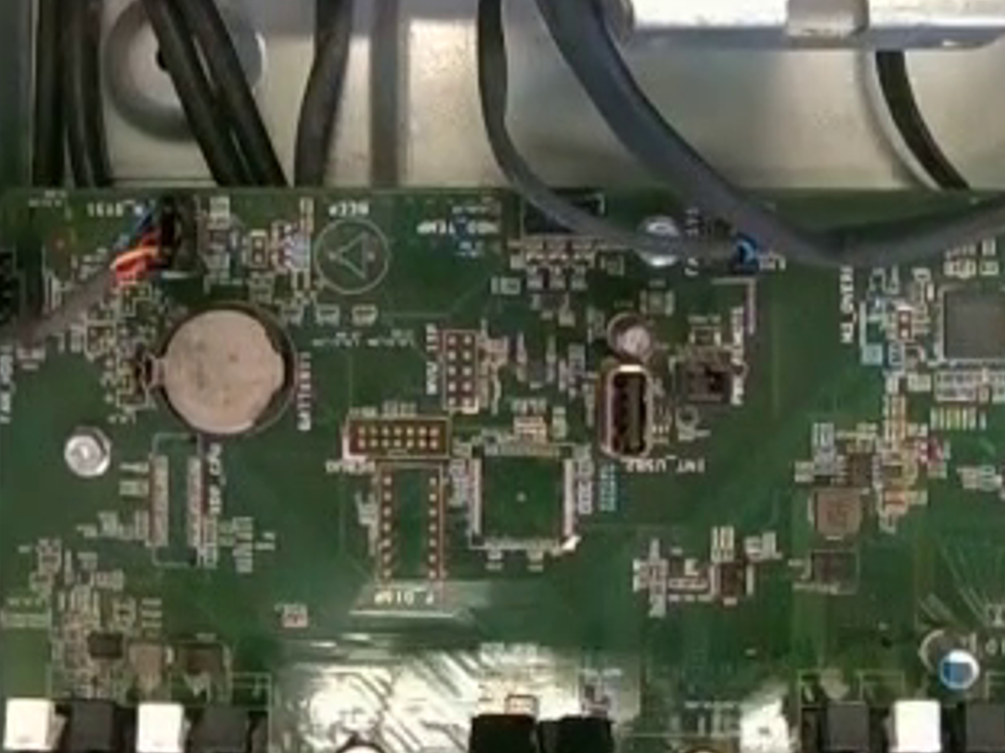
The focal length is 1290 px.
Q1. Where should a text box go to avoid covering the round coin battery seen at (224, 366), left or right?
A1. right

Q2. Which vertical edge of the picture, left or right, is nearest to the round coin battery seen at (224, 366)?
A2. left

